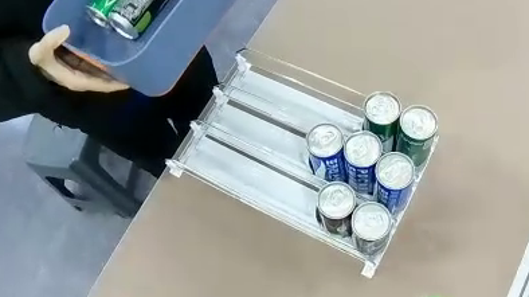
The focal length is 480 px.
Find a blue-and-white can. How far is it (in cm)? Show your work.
Pixel: (395, 168)
Endpoints: (376, 182), (412, 182)
Apparent size = 412 − 376 = 36 px
Actual size ≈ 4.8 cm
Depth = focal length × actual size / apparent size = 480 × 4.8 / 36 = 64.0 cm
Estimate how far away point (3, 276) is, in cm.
173.9
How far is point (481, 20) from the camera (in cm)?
84.0
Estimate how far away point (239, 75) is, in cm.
86.2
